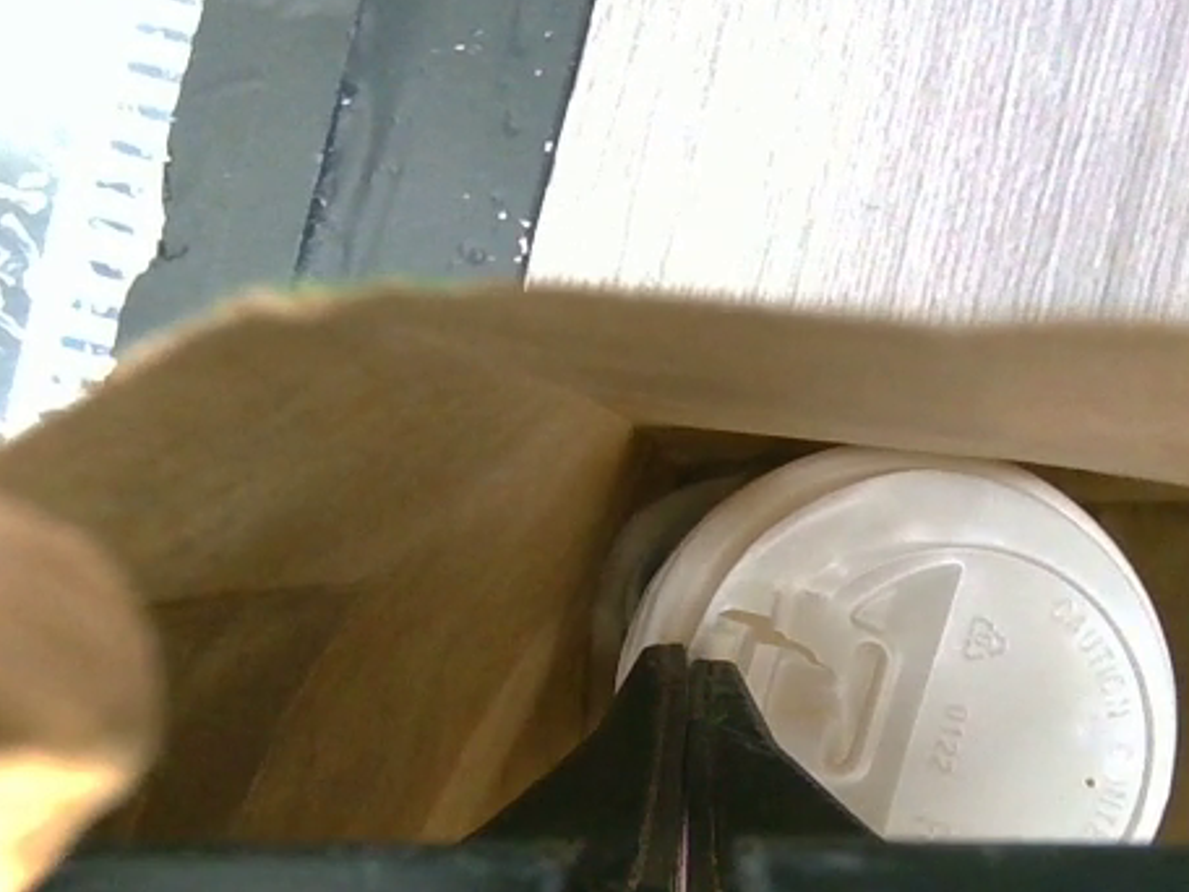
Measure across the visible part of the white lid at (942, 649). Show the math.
Actual span ≈ 8.2 cm
Endpoints: (634, 618), (1168, 673)
Span in pixels = √((1168 - 634)² + (673 - 618)²) = 537 px
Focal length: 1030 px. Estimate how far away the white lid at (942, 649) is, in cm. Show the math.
Depth = focal length × actual span / span in pixels = 1030 × 8.2 / 537 = 15.7 cm
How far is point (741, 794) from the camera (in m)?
0.092
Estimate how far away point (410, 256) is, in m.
0.286
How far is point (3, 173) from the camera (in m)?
0.278
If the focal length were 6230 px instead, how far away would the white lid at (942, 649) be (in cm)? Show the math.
Depth = focal length × actual span / span in pixels = 6230 × 8.2 / 537 = 95.1 cm
